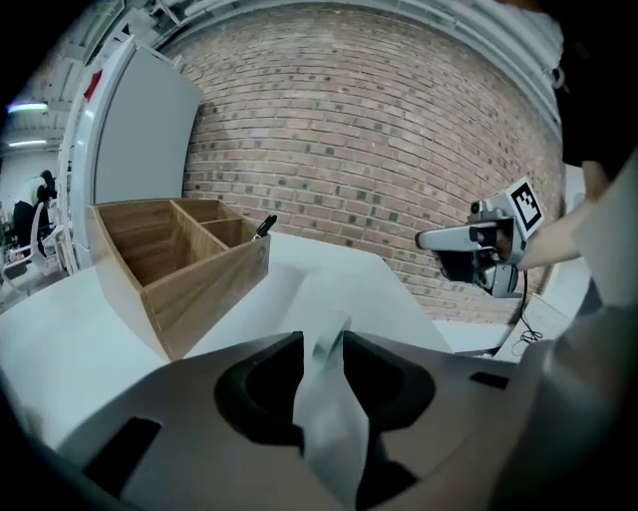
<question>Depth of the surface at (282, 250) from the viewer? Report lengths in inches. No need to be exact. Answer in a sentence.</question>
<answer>The distance between the lens and the surface at (282, 250) is 16 inches.</answer>
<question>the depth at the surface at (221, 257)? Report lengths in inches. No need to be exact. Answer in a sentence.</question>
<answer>The surface at (221, 257) sits 5 inches from the camera.</answer>
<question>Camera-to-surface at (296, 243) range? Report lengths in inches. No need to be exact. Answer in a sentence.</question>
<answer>Along the camera's viewing axis, the surface at (296, 243) is 20 inches out.</answer>
